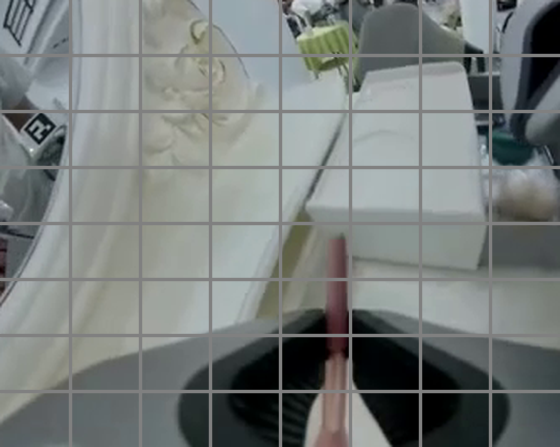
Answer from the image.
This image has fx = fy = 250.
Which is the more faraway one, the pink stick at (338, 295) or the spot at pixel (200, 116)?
The spot at pixel (200, 116).

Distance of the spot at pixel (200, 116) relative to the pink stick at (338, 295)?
Approximately 24.8 centimetres.

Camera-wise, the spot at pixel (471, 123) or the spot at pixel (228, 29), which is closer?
The spot at pixel (471, 123).

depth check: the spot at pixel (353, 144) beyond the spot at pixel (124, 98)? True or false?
True.

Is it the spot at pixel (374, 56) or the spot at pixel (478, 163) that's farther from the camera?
The spot at pixel (374, 56).

